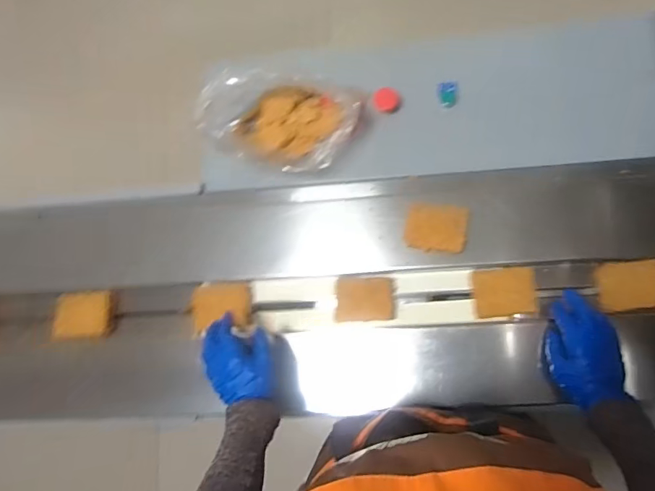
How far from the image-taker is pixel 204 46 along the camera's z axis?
7.009 ft

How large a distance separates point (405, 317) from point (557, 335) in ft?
0.749

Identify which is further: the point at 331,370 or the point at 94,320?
the point at 331,370

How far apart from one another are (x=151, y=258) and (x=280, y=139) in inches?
12.26

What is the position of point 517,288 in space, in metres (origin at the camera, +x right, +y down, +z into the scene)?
(0.279, 0.063, 0.669)

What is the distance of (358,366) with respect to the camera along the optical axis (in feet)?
3.778

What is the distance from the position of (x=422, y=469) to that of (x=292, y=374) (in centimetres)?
43.5

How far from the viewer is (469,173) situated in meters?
1.212

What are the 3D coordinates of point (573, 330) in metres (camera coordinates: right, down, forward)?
(0.316, 0.109, 0.574)

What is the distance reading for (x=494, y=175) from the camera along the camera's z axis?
118.5 cm

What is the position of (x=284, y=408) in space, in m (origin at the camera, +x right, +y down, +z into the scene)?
(-0.066, 0.255, 0.742)

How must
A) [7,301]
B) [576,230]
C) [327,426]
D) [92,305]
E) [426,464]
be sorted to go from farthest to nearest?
[576,230]
[7,301]
[92,305]
[327,426]
[426,464]

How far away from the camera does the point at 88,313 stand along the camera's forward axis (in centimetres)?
82.7

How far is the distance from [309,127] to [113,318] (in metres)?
0.454

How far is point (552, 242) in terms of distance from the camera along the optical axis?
1.143 meters

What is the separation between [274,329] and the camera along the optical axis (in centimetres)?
76.4

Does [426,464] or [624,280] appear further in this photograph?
[624,280]

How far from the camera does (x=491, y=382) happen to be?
116.0 centimetres

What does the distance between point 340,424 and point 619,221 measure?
2.330 feet

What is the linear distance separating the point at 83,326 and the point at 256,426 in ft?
1.335

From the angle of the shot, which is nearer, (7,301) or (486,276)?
(486,276)

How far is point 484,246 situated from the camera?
1.280m

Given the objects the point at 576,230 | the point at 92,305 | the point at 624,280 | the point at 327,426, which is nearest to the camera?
the point at 624,280
